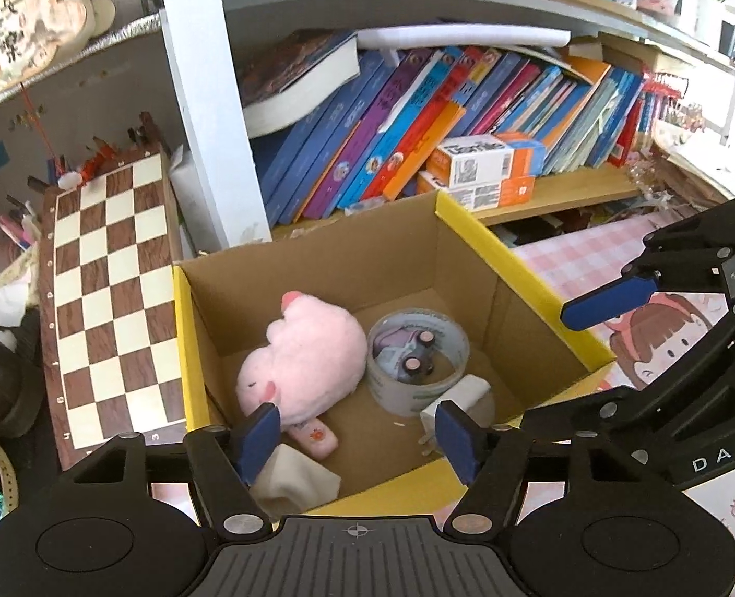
The estimated distance from the pink plush toy @ x=305, y=363 to the small pink case @ x=315, y=435 is 57 mm.
From the viewpoint of this photo, the cardboard box @ x=483, y=237 is 291 mm away.
Comparing point x=584, y=418 and the toy car @ x=410, y=355, the smaller distance from the camera belongs to point x=584, y=418.
Of the pink plush toy @ x=305, y=363 and point x=364, y=243, the one farther from the camera is point x=364, y=243.
Relative to the camera, point x=497, y=167 sits at a depth of 414 mm.
Of point x=228, y=508 and the small pink case @ x=315, y=435, the one nearer the lens is point x=228, y=508.
Measured from the camera, point x=52, y=186 is 298 mm away.
Relative to the camera, point x=497, y=417 sits at a depth of 299 mm.
